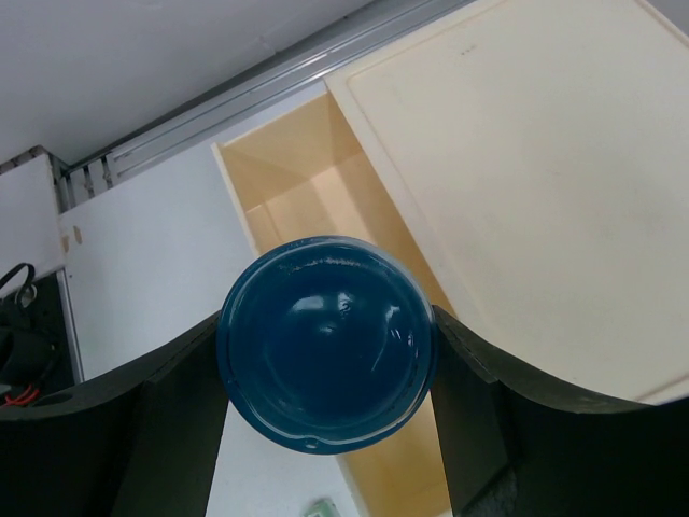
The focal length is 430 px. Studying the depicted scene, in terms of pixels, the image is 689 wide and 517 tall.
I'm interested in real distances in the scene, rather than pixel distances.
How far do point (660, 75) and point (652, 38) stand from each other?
0.078ft

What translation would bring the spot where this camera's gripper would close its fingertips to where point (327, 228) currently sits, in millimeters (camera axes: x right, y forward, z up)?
(-8, 149, 42)

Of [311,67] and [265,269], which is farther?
[311,67]

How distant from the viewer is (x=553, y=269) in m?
0.186

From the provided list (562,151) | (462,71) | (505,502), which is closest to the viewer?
(505,502)

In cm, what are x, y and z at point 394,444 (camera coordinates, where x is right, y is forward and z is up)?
(2.8, 24.6, -10.6)

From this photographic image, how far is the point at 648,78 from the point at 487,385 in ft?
0.688

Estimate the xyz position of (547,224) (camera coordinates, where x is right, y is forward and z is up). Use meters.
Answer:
(0.092, 0.193, 0.017)

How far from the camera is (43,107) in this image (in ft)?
1.897

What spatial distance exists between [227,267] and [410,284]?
1.316ft

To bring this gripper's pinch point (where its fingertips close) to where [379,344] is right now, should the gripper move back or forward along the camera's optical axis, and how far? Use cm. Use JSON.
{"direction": "back", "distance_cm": 2.8}

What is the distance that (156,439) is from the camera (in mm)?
83

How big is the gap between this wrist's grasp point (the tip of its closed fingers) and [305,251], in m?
0.038

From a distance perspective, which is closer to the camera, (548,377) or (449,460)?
(548,377)

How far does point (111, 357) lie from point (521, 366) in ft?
1.649

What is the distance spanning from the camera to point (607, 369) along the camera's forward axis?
16.9cm

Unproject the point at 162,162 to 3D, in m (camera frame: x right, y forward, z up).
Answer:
(-0.247, 0.565, 0.133)

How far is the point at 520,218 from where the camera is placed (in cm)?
19.7

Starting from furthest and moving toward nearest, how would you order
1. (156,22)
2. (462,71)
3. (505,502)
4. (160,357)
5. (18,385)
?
(156,22) → (18,385) → (462,71) → (160,357) → (505,502)

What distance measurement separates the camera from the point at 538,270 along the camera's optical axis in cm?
18.7

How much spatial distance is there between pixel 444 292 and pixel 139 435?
144mm

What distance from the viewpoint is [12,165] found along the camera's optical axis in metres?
0.618

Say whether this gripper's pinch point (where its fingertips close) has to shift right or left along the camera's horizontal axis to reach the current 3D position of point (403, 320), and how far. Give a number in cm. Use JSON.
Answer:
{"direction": "right", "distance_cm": 2.1}

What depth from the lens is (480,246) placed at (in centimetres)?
19.6

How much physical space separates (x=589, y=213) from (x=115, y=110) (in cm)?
66.3

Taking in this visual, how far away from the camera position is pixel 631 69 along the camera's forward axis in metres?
0.211

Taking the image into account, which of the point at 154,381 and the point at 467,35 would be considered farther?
the point at 467,35
